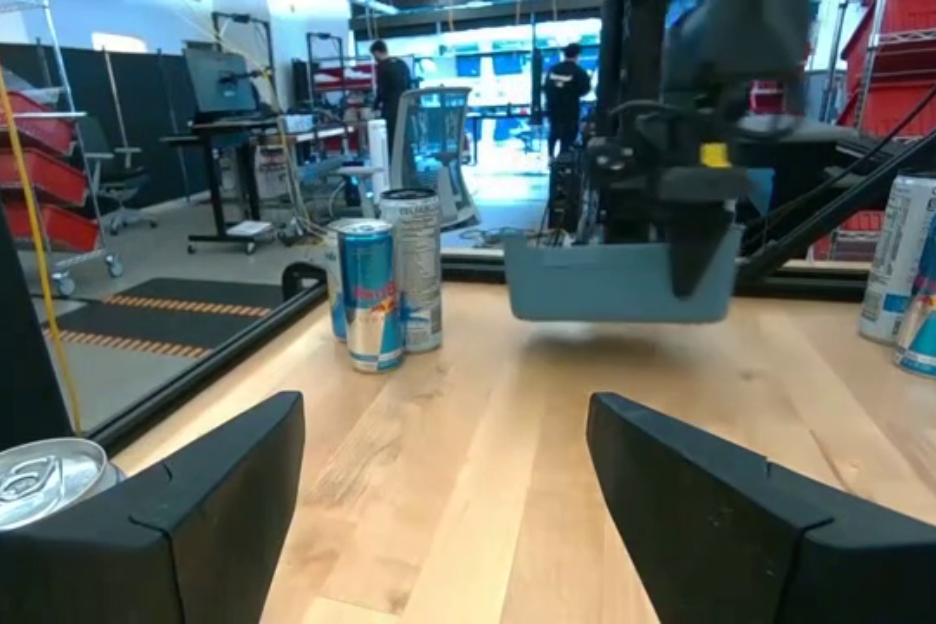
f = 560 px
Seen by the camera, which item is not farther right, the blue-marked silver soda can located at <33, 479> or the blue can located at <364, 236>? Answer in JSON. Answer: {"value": "the blue-marked silver soda can"}
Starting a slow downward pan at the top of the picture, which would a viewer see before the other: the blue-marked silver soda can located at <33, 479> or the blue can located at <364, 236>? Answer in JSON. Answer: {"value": "the blue can"}
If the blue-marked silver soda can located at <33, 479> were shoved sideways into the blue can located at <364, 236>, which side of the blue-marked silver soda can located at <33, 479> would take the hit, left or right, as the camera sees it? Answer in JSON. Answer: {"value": "right"}
